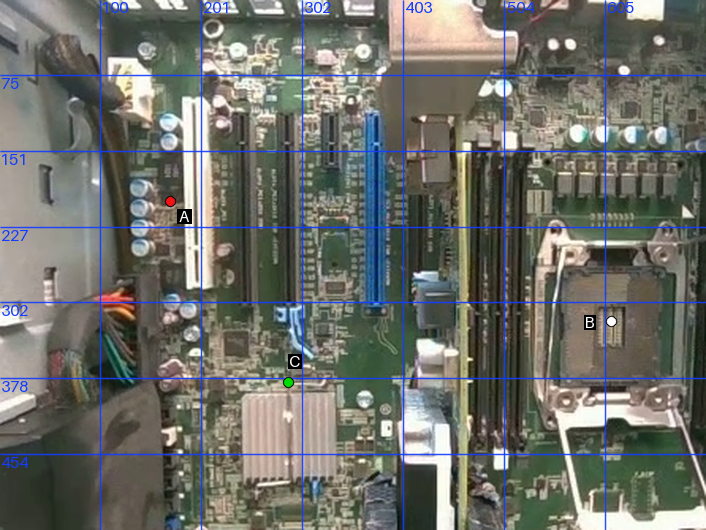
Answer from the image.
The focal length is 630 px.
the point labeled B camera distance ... 29.6 cm
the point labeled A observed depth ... 30.2 cm
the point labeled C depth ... 30.1 cm
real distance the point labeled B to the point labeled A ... 22.0 cm
